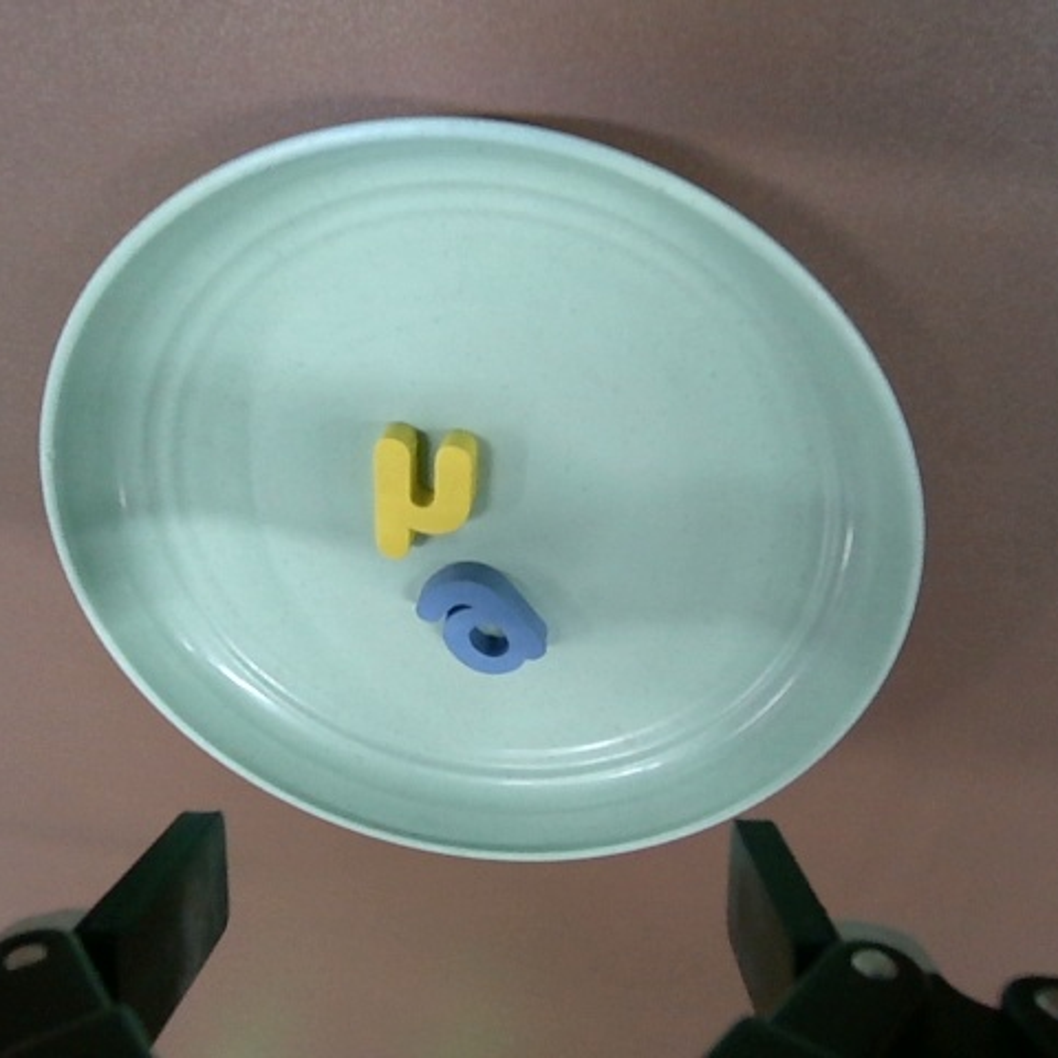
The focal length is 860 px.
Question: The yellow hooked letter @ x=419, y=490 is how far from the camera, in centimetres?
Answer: 20.5 centimeters

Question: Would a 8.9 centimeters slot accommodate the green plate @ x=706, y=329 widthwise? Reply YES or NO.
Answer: NO

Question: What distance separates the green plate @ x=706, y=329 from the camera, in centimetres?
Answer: 17.8 centimeters

